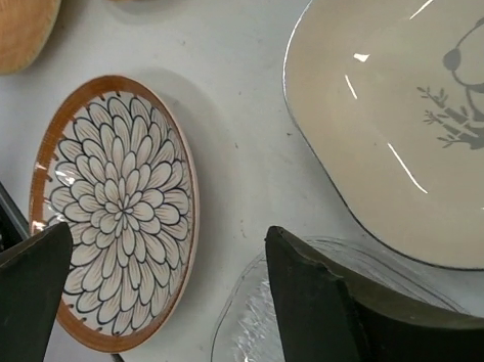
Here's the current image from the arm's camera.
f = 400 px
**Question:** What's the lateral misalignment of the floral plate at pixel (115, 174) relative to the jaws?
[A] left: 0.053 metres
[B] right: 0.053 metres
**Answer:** A

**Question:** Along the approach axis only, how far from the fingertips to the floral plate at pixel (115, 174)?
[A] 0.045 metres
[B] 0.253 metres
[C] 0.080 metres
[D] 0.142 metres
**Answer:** D

